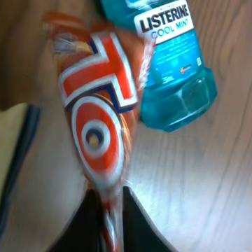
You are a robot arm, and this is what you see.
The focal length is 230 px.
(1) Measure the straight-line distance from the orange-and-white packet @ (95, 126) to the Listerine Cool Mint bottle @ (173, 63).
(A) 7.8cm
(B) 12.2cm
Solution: B
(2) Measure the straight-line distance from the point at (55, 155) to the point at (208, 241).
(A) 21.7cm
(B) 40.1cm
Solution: A
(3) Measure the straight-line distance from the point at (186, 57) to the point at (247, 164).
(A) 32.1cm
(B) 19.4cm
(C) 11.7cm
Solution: B
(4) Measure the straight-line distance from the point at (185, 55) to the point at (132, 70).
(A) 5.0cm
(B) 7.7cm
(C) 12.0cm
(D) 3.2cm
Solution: C
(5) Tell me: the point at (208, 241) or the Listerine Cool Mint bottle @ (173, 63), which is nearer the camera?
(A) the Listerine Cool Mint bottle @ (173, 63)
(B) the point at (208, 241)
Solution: A
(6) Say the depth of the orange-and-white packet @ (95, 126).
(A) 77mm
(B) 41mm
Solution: A
